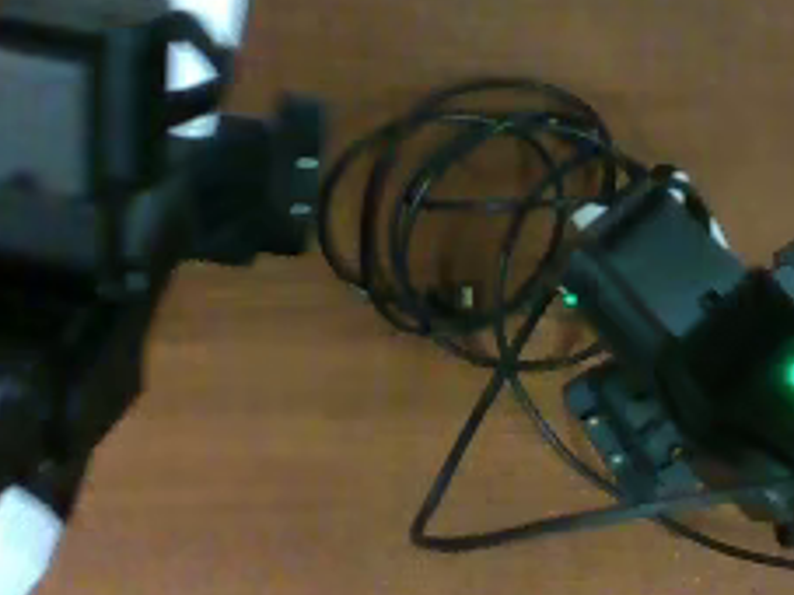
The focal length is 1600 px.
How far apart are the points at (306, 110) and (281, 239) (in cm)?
5.6
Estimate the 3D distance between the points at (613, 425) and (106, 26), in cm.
32.4
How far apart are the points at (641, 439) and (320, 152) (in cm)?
19.0
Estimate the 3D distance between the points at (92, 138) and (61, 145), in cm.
1.0
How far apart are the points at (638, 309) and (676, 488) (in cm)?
14.3
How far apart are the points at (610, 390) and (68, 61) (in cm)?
30.8
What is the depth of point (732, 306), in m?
0.580
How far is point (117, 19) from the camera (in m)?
0.494
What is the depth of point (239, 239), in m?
0.638
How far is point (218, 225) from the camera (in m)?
0.635
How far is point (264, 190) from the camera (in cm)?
62.9
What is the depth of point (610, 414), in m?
0.724
